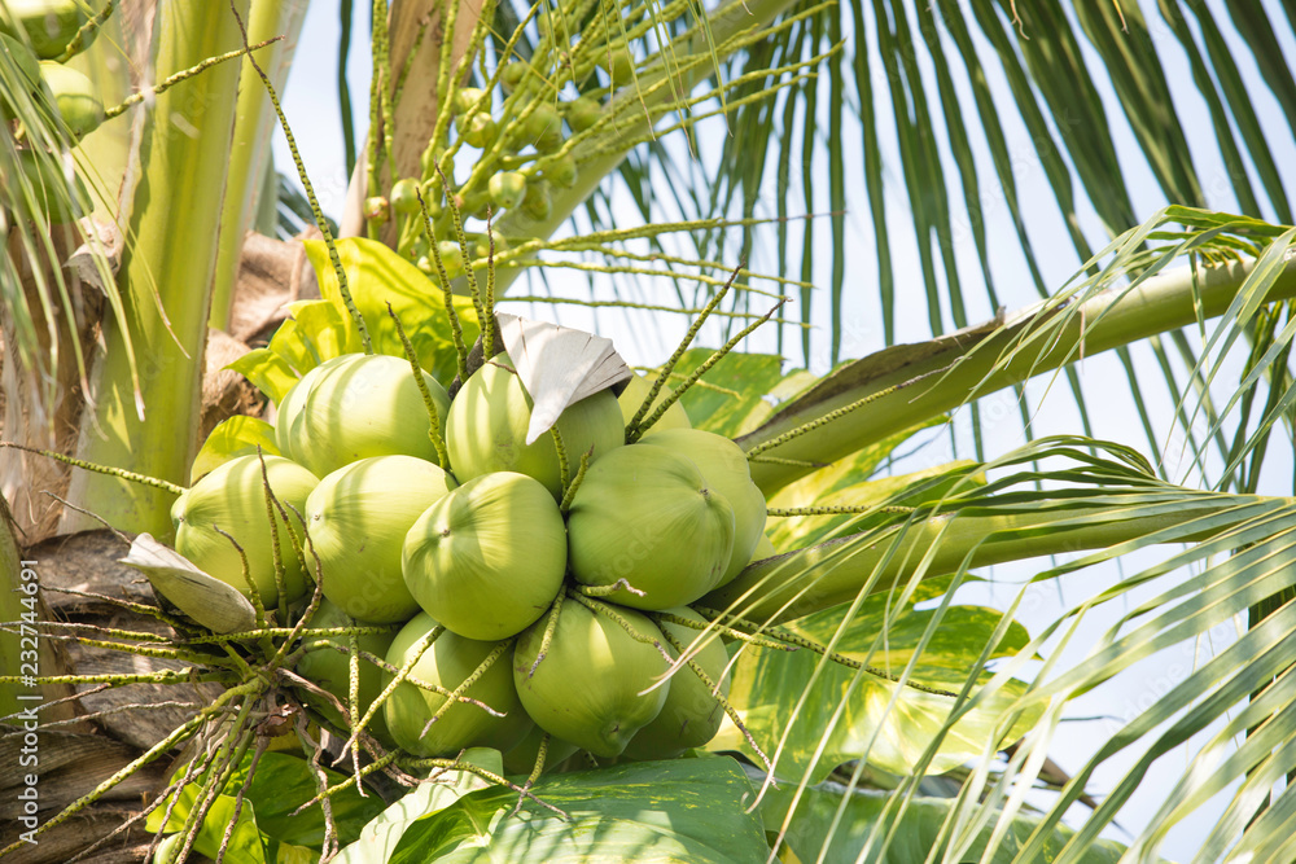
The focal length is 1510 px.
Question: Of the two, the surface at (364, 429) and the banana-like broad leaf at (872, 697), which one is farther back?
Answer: banana-like broad leaf at (872, 697)

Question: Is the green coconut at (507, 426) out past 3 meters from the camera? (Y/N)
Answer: N

